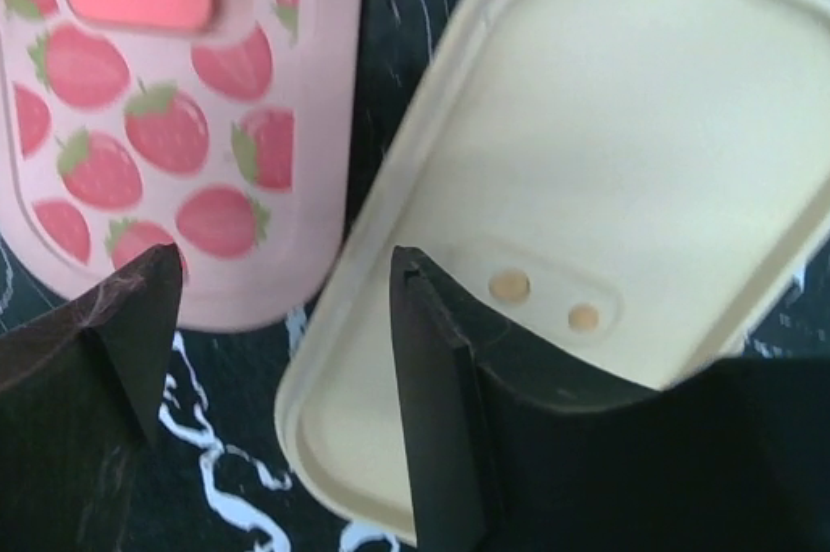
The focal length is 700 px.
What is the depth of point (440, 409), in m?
0.088
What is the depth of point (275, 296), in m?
0.192
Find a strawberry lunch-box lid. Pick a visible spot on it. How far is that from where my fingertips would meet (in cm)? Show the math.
Where the fingertips would meet: pixel (279, 261), depth ≈ 14.9 cm
Strawberry lunch-box lid: pixel (635, 155), depth ≈ 16.5 cm
Ahead = object depth - fingertip depth = 16.5 - 14.9 = 1.6 cm
Right of the fingertips ≈ 8.3 cm
Down from the fingertips ≈ -2.3 cm
Total distance = sqrt(ahead^2 + right^2 + down^2) = sqrt(1.6^2 + 8.3^2 + (-2.3)^2) = 8.8 cm
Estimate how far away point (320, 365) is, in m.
0.199
